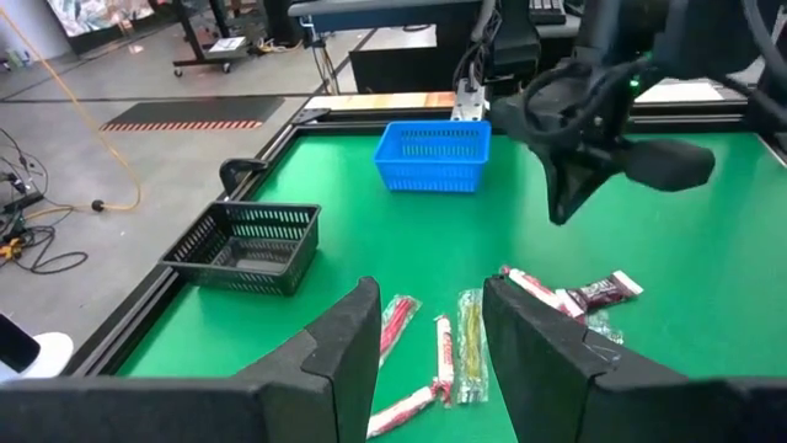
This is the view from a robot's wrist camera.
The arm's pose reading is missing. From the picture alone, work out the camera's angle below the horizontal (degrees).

40°

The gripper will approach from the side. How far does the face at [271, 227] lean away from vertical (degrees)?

12°

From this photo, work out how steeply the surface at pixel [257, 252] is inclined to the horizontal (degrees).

1°

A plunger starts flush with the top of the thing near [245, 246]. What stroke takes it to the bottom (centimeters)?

4.8 centimetres

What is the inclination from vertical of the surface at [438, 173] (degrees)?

7°

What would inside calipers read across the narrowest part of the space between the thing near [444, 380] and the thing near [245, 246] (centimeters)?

15.2 centimetres

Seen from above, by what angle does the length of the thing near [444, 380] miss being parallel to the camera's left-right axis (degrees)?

86°

